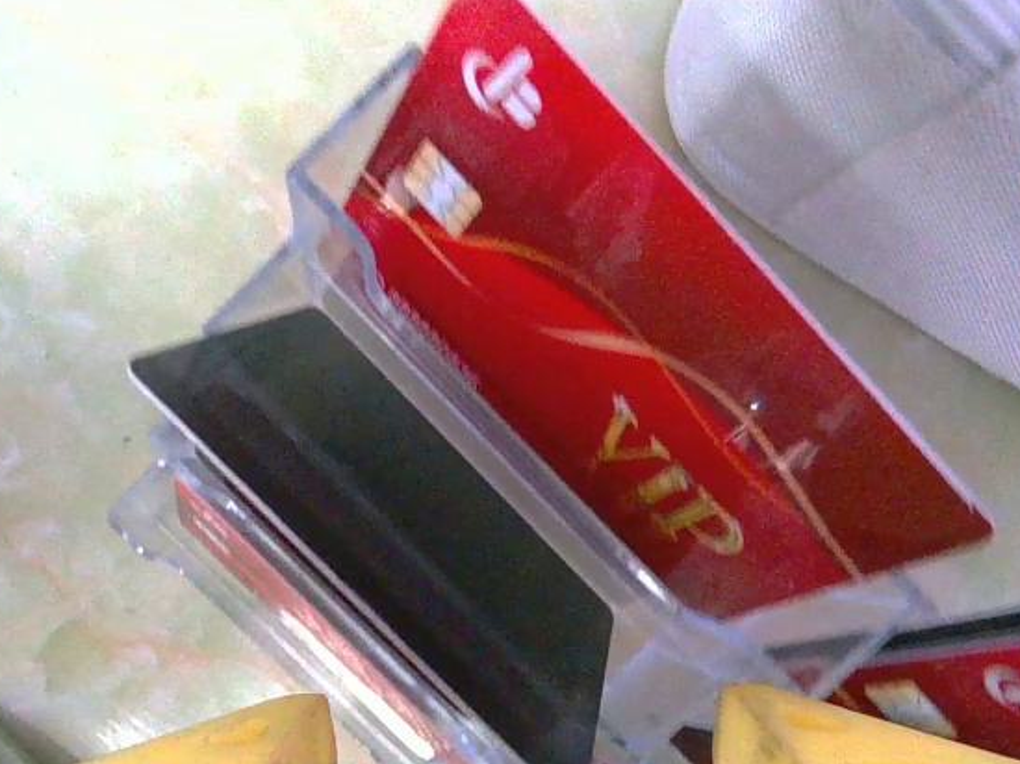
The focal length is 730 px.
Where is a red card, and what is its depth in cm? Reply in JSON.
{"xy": [546, 243], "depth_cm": 9.2}
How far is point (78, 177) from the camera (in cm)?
18.0
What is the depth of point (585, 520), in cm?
12.1
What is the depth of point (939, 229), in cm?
15.2
